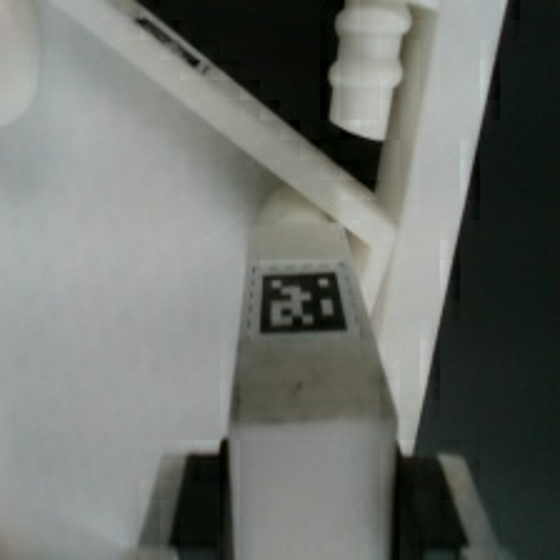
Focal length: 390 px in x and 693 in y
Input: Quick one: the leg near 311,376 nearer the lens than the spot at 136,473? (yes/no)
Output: Yes
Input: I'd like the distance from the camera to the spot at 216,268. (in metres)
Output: Around 0.159 metres
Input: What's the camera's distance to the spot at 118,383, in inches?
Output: Around 6.5 inches
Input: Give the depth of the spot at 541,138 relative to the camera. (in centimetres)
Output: Around 15.8 centimetres
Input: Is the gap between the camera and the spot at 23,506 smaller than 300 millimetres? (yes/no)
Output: Yes
